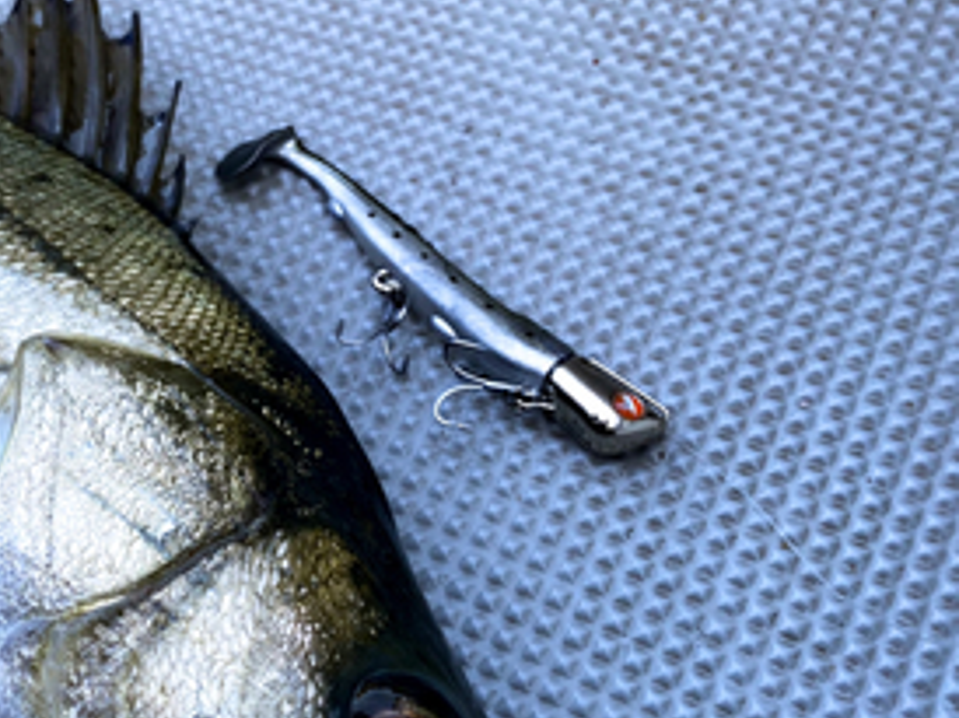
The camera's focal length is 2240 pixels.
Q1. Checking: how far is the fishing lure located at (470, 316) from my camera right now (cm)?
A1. 44.9 centimeters

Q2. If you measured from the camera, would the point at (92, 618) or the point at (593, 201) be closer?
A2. the point at (92, 618)

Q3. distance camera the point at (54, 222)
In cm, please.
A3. 41.7 centimeters

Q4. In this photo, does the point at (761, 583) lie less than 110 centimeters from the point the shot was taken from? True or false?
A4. true

